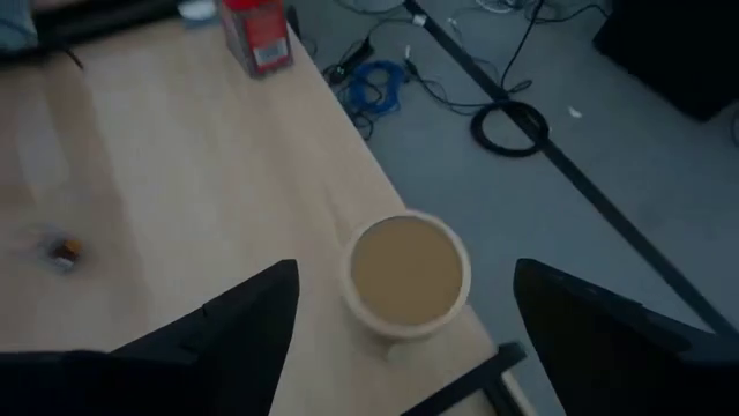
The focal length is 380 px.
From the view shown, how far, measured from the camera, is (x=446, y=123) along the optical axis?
154.3cm

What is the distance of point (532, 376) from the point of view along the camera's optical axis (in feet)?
3.677

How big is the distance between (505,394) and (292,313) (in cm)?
35.1

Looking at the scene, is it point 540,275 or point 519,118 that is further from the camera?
point 519,118

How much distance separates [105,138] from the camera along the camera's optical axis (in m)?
0.489

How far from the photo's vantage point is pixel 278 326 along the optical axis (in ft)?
0.289

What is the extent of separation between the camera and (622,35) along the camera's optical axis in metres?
1.657

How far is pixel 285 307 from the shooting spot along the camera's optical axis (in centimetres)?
9.2

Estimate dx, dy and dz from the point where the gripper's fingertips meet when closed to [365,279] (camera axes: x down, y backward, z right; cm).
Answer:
(1.4, -6.2, -1.4)

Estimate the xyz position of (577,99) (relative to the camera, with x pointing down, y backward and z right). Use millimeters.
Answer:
(-475, -1638, 904)

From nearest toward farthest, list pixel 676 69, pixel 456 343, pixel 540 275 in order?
pixel 540 275, pixel 456 343, pixel 676 69

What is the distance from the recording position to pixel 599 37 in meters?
1.740

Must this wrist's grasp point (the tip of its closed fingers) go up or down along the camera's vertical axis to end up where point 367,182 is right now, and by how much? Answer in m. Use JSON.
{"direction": "up", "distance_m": 0.040}

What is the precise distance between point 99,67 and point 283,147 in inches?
16.38

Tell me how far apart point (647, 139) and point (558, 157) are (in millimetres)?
426

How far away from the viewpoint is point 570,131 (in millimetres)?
1558

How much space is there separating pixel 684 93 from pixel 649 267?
831 millimetres

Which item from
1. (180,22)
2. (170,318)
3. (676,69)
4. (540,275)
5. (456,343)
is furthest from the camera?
(676,69)

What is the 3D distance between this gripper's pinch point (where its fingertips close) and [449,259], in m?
0.072

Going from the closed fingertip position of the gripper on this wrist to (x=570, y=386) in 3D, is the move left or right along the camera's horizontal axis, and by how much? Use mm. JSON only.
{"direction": "right", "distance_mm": 32}

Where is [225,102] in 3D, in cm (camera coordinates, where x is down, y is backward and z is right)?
(-9.8, -34.6, -13.7)

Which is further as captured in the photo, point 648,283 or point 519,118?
point 519,118

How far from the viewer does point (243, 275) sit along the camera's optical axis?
1.376ft

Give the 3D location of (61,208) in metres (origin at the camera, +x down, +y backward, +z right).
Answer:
(0.001, -0.442, -0.372)

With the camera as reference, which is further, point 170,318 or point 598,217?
point 598,217

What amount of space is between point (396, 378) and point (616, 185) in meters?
1.540

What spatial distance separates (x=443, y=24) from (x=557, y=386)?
197.1 centimetres
